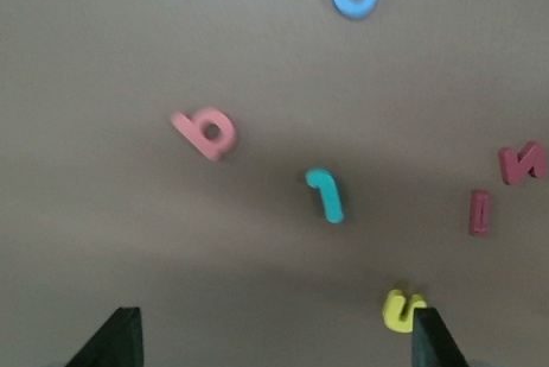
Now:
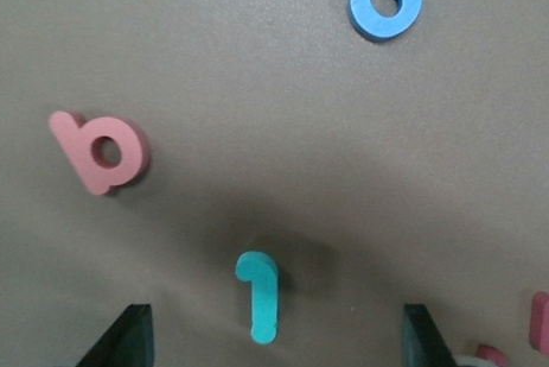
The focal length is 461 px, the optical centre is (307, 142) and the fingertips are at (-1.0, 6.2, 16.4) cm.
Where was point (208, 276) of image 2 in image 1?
[291, 191]
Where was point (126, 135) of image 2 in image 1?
[220, 118]
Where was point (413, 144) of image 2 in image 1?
[396, 76]
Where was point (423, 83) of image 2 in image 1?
[392, 36]
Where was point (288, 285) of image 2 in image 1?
[341, 183]
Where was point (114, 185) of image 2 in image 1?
[221, 152]
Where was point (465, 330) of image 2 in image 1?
[459, 184]
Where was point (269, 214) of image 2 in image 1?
[318, 143]
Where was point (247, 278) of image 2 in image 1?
[315, 185]
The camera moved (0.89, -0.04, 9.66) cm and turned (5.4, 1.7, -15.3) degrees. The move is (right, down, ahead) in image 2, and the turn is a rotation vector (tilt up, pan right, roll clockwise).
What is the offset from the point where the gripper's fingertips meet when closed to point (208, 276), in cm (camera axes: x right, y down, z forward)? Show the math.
Match in image 1: (291, 191)
Lens distortion: small
Without the rotation = (291, 191) rotated by (-5.4, -1.7, 15.3) degrees = (259, 227)
Disparity in x = 259 - 208 = 51 px
Pixels from centre = 259 - 307 = -48 px
Depth = (focal length * move right - pixels from centre * move ahead) / disparity = (461 * 0.89 - (-48) * 9.66) / 51 = (410.29 - (-463.68)) / 51 = 873.97 / 51 = 17.1 cm
Right of the camera = (x - centre x) * depth / focal length = (208 - 307) * 17.1 / 461 = -3.7 cm
Down from the camera = (y - centre y) * depth / focal length = (276 - 142) * 17.1 / 461 = 5.0 cm
Offset = (right, down, depth) - fingertips = (-3.7, 5.0, 17.1) - (-1.0, 6.2, 16.4) = (-2.7, -1.2, 0.7) cm
Is that point where the fingertips would close? maybe
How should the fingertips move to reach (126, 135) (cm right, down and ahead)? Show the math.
Match in image 1: (220, 118)
Lens distortion: small
Without the rotation = (220, 118) rotated by (-5.4, -1.7, 15.3) degrees = (210, 137)
Disparity in x = 210 - 126 = 84 px
Pixels from centre = 210 - 307 = -97 px
Depth = (focal length * move right - pixels from centre * move ahead) / disparity = (461 * 0.89 - (-97) * 9.66) / 84 = (410.29 - (-937.02)) / 84 = 1347.31 / 84 = 16.0 cm
Right of the camera = (x - centre x) * depth / focal length = (126 - 307) * 16.0 / 461 = -6.3 cm
Down from the camera = (y - centre y) * depth / focal length = (135 - 142) * 16.0 / 461 = -0.2 cm
Offset = (right, down, depth) - fingertips = (-6.3, -0.2, 16.0) - (-1.0, 6.2, 16.4) = (-5.3, -6.4, -0.4) cm
Is that point where the fingertips would close? no
